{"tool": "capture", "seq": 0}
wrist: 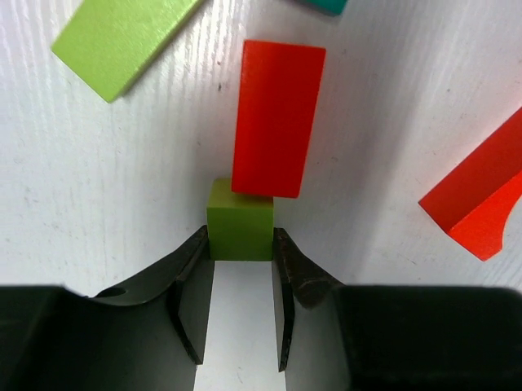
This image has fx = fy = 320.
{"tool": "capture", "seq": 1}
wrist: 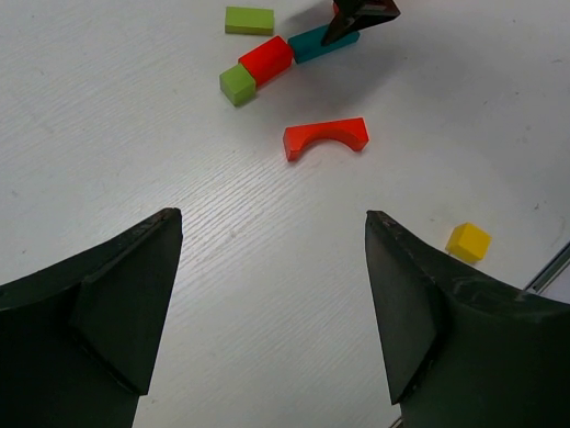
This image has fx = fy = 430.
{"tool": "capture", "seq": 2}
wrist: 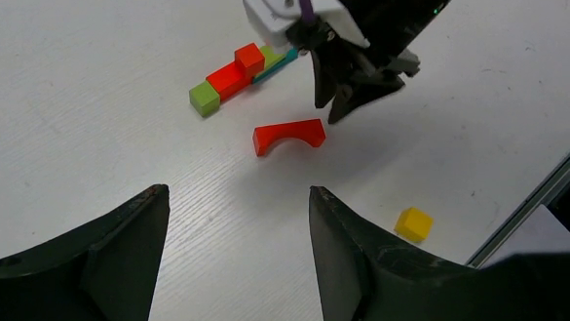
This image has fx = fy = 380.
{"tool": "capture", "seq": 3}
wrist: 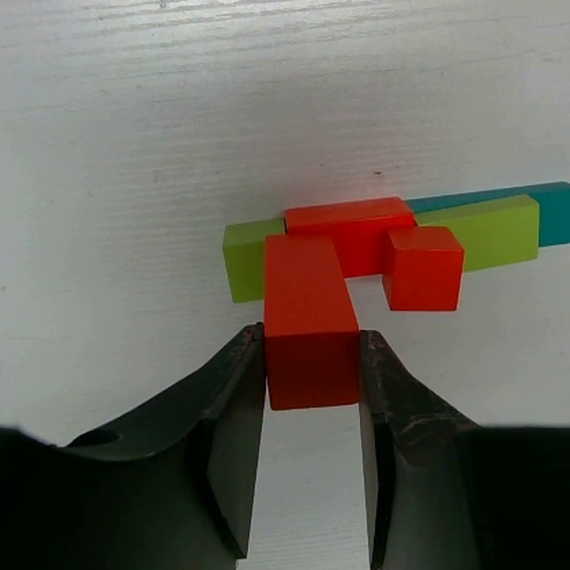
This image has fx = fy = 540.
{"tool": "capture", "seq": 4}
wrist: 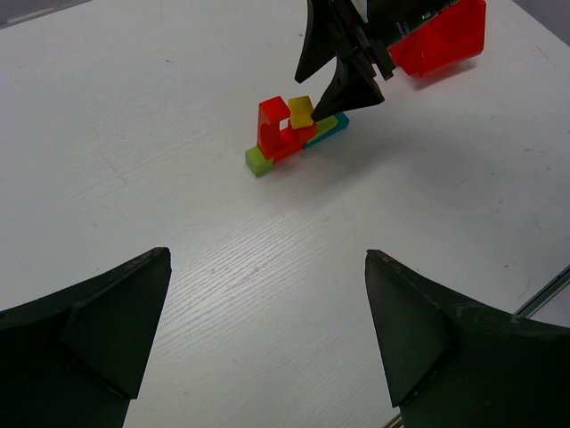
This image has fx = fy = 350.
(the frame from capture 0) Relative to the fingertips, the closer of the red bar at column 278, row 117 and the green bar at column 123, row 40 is the red bar.
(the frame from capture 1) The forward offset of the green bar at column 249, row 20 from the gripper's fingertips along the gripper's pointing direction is three hundred nineteen millimetres.
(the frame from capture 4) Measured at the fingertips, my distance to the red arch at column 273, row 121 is two hundred thirty-nine millimetres.
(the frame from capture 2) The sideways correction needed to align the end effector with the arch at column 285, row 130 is forty-two millimetres right.
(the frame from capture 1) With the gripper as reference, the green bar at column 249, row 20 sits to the left.
